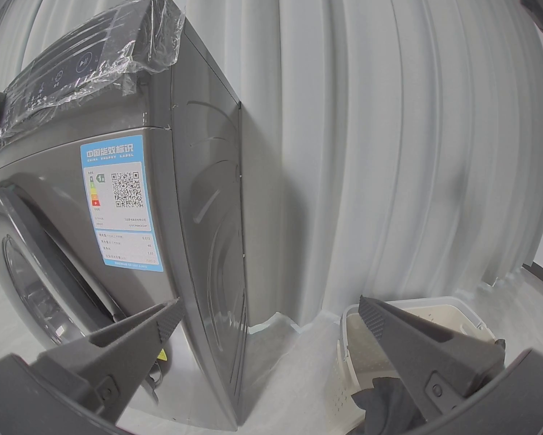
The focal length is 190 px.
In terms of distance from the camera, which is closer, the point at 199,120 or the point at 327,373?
the point at 199,120

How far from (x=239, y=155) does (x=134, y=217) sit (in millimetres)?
398

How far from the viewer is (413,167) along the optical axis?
54.3 centimetres

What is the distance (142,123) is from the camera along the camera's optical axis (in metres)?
0.104

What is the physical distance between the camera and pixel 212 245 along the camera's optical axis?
0.256 m

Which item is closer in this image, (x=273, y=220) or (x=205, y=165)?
(x=205, y=165)

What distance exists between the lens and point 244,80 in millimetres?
424

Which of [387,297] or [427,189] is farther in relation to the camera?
[387,297]

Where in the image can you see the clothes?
[391,407]

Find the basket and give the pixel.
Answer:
[458,312]

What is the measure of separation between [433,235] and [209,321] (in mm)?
860

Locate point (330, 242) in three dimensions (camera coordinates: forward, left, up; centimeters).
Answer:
(65.9, -21.2, -8.9)

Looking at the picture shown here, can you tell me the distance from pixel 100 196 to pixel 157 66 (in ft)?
0.357

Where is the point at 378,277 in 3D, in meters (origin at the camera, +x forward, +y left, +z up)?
(0.720, -0.452, -0.258)

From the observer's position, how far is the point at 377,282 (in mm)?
715

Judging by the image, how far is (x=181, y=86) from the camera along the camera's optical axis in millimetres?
133

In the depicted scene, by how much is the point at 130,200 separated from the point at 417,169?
74.8 centimetres

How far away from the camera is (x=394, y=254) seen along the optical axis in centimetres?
65.5

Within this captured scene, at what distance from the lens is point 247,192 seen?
0.527 meters
